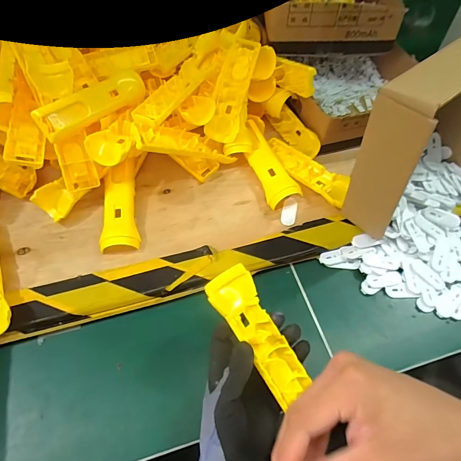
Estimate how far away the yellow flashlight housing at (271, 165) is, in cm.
51.3
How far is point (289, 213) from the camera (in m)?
0.480
